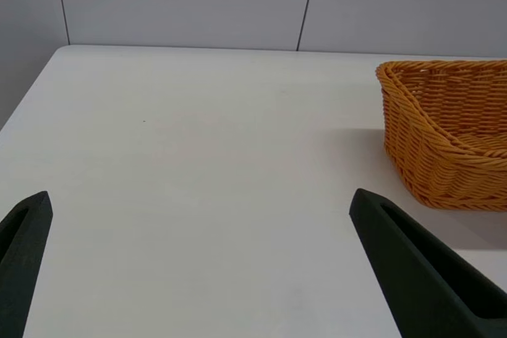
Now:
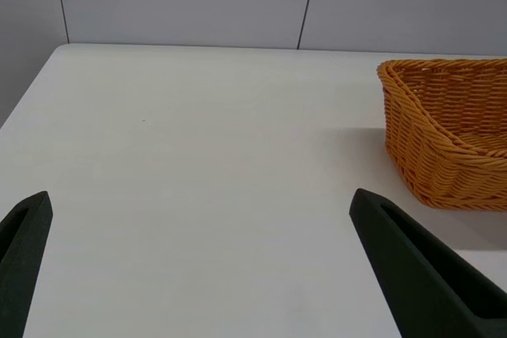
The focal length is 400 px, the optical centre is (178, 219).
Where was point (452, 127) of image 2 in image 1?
[450, 128]
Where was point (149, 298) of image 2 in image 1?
[149, 297]
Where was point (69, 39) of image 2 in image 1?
[70, 40]
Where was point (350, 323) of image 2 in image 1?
[349, 322]
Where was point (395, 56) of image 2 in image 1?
[394, 57]
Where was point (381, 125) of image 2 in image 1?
[380, 126]
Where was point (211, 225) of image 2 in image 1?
[211, 225]
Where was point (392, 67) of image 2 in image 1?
[391, 68]
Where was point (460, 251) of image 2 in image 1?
[459, 251]
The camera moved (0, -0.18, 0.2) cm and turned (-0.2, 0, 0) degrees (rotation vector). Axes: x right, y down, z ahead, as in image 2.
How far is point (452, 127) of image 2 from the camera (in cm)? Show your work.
In image 1: (450, 128)
Lens distortion: small
With the camera's turn undone = (450, 128) rotated by (0.2, 0, 0) degrees = (450, 127)
Parallax in x = 450 - 452 = -2 px, too small to triangulate
Estimated depth ~ 49.6 cm
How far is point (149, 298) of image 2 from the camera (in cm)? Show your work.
In image 1: (149, 297)
Lens distortion: small
With the camera's turn undone = (149, 297) rotated by (0.2, 0, 0) degrees = (149, 296)
Parallax in y = 296 - 298 = -2 px, too small to triangulate
Estimated depth ~ 32.3 cm
